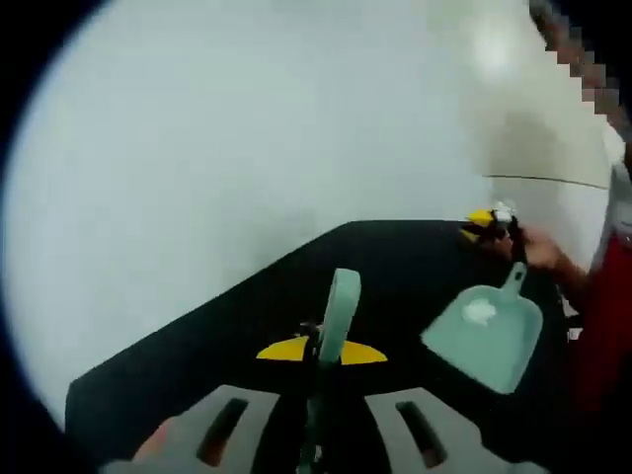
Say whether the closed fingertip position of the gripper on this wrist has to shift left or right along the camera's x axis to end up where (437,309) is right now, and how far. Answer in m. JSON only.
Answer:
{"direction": "right", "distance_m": 0.174}

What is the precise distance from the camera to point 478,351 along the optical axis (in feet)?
0.56

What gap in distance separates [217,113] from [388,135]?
55.4cm

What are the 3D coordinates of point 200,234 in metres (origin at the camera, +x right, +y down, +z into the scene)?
(-0.289, -0.022, 0.435)

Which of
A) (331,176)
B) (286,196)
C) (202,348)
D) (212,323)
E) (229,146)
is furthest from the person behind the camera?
(331,176)

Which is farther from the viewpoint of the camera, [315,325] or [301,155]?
[301,155]

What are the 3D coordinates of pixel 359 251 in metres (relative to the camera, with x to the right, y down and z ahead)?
(0.099, 0.020, 0.549)

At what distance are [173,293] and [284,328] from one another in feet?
0.97

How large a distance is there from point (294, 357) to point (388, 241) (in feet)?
1.72

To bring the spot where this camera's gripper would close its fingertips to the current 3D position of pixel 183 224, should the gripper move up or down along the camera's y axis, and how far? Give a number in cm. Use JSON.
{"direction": "up", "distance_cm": 9.4}

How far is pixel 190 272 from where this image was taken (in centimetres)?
42.0

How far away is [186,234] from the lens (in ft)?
1.33

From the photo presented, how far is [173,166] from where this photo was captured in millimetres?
357

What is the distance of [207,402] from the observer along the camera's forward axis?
45 mm

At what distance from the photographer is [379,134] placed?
0.66 m

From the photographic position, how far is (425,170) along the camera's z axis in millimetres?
610

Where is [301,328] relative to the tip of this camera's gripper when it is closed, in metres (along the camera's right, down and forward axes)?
(-0.030, 0.081, 0.182)

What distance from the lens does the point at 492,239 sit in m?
0.31

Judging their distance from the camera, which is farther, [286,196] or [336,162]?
[336,162]

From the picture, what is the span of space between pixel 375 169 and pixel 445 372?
2.305 ft

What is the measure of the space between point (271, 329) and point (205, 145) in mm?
437

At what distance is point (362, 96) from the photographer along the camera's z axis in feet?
2.04

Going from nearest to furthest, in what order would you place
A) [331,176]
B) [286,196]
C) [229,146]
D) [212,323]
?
[212,323]
[229,146]
[286,196]
[331,176]

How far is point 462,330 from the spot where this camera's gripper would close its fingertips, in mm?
211

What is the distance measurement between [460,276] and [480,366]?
202 millimetres

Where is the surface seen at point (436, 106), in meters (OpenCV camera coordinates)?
(0.365, -0.440, 0.485)

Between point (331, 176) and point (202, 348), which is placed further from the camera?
point (331, 176)
